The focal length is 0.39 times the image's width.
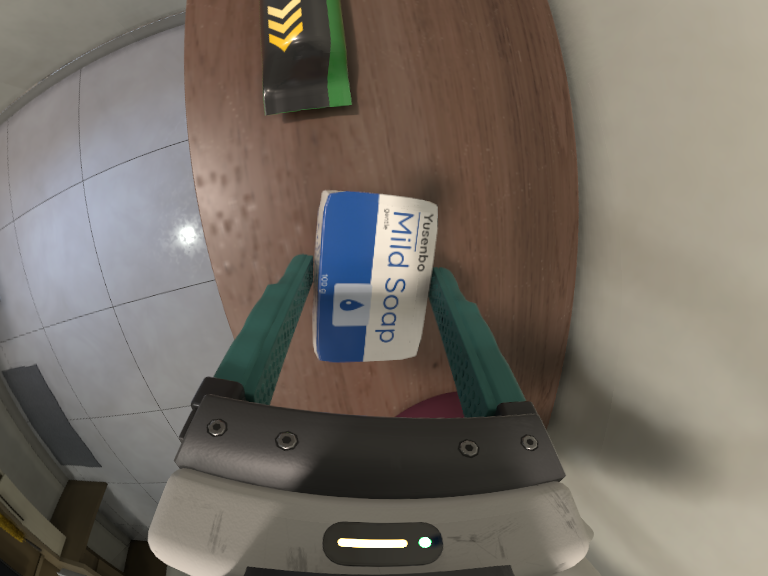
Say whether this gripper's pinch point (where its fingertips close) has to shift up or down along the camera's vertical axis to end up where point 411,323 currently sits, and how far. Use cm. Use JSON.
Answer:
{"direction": "down", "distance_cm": 2.7}

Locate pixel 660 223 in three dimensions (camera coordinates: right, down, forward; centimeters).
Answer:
(24.4, -5.7, 18.4)

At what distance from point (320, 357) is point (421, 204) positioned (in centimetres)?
9.6

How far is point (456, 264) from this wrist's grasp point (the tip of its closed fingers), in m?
0.097

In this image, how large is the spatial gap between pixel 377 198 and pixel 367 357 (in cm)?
8.6

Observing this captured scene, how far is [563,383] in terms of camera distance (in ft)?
1.143

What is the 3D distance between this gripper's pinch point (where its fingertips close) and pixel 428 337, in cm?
10.7

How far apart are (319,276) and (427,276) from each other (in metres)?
0.057

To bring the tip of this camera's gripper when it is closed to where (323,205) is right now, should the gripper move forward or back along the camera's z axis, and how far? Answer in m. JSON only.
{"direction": "back", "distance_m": 0.028}

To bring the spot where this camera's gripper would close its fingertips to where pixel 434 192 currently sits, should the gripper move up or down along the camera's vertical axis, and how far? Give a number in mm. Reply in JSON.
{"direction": "up", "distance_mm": 63}

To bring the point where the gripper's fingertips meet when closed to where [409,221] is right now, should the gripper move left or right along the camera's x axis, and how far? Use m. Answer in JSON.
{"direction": "right", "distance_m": 0.019}

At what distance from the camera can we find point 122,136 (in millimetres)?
819

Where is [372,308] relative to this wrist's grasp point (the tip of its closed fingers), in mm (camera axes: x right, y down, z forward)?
(1, 18, -11)

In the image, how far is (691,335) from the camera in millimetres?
165

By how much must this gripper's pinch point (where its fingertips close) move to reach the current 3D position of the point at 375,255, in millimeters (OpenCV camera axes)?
(2, -8, -19)

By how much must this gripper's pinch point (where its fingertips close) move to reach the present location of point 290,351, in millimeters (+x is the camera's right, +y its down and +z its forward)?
(-64, 56, 50)

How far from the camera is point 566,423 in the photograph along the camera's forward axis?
346 mm

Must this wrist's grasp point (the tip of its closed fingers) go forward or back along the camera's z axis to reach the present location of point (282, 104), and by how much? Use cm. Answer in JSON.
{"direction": "back", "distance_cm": 2.2}

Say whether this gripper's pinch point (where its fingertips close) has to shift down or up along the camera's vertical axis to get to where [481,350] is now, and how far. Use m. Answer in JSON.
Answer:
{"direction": "down", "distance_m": 0.030}

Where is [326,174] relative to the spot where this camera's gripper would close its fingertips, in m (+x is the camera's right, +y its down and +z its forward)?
(-0.031, -0.068, 0.021)
